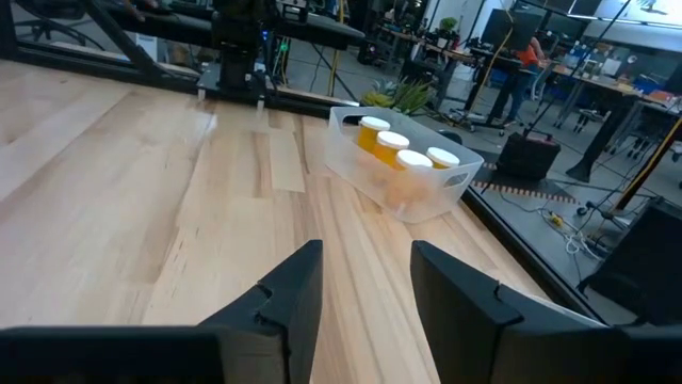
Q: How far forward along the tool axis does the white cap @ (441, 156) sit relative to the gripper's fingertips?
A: Something like 14.3in.
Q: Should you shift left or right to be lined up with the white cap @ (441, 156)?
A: It's right for the white cap @ (441, 156).
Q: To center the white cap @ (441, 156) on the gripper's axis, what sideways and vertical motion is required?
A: It's 5.0in right and 2.5in down.
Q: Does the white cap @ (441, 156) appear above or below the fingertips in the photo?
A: The white cap @ (441, 156) appears above the fingertips in the photo.
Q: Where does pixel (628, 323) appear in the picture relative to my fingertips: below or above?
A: In the picture, pixel (628, 323) is below the fingertips.
